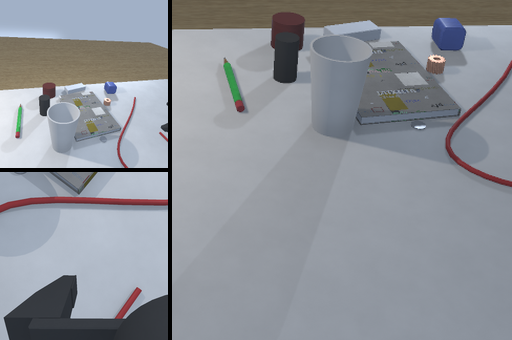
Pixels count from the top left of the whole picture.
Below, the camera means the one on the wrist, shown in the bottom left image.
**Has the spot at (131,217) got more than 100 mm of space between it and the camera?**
yep

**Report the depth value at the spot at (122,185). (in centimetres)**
The camera is 20.8 cm from the spot at (122,185).

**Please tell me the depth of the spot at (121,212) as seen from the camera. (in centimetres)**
20.4 cm, roughly.

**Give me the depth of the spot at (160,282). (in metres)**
0.196 m or so.

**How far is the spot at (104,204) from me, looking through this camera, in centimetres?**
20.5 cm, roughly.

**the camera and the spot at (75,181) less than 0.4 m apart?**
yep

